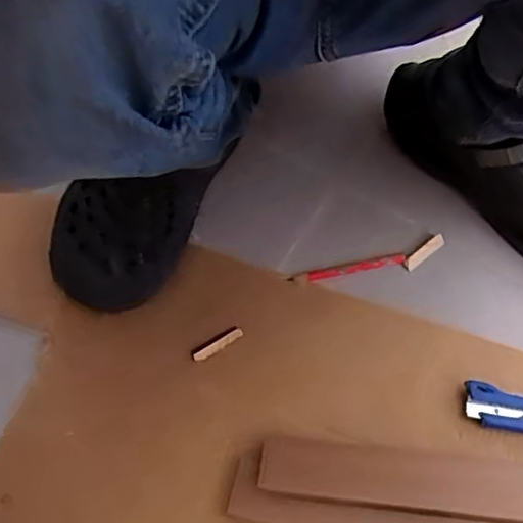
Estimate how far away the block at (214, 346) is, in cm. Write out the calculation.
Opposite edges: (192, 359), (242, 329)
Actual size parallel to the image plane ~ 5.5 cm
Size in the image = sqrt((242 - 192)**2 + (359 - 329)**2) = 58 px
Focal length ~ 650 px
Depth = focal length * actual size / size in the image = 650 * 5.5 / 58 = 61.6 cm
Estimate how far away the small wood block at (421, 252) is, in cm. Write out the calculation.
Opposite edges: (404, 267), (443, 236)
Actual size parallel to the image plane ~ 5.0 cm
Size in the image = sqrt((443 - 404)**2 + (267 - 236)**2) = 50 px
Depth = focal length * actual size / size in the image = 650 * 5.0 / 50 = 65.0 cm
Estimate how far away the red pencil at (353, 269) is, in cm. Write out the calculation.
Opposite edges: (288, 280), (405, 257)
Actual size parallel to the image plane ~ 12.0 cm
Size in the image = sqrt((405 - 288)**2 + (280 - 257)**2) = 119 px
Depth = focal length * actual size / size in the image = 650 * 12.0 / 119 = 65.5 cm
